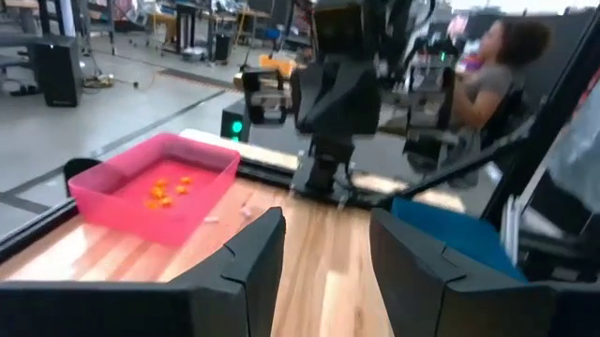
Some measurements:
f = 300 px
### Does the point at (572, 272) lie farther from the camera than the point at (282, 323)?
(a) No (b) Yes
(b)

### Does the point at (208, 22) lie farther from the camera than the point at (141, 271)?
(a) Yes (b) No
(a)

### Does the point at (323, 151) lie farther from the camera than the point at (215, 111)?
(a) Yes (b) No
(b)

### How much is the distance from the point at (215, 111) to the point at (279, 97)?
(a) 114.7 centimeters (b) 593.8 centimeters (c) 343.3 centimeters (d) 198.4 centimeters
(c)

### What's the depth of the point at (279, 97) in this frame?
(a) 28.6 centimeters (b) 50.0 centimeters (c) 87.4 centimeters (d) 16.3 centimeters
(a)

